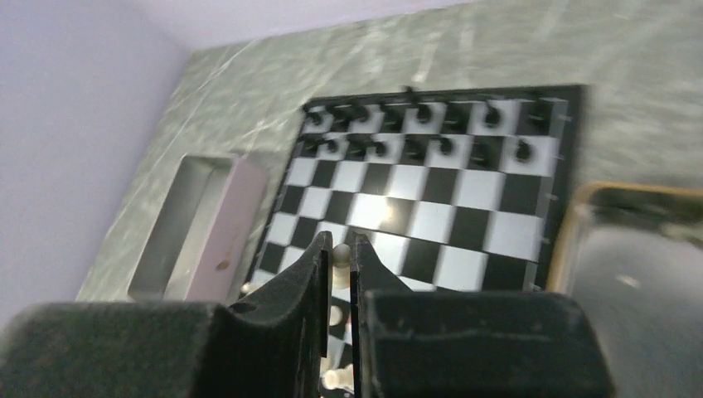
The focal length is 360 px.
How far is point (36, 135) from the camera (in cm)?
53.5
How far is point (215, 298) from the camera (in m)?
0.393
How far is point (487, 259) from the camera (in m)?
0.261
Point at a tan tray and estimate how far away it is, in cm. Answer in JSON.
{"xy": [626, 269], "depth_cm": 22.8}
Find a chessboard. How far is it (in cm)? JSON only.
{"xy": [430, 170], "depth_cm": 31.0}
